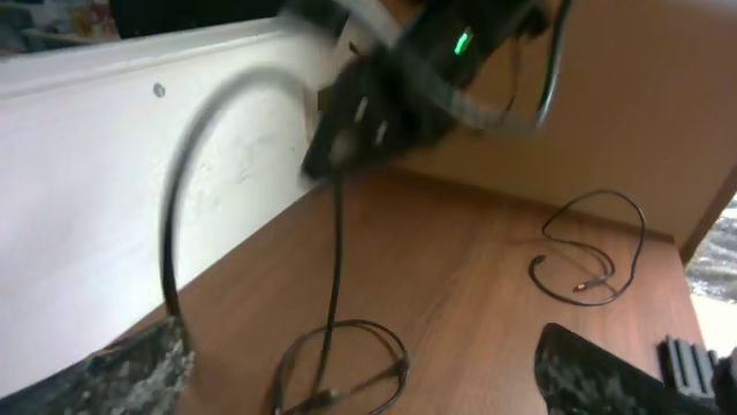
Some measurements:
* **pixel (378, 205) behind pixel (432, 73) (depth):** 26 in
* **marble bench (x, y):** Not in the image
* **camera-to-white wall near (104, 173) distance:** 19 in
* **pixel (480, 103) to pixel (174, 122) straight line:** 26 in
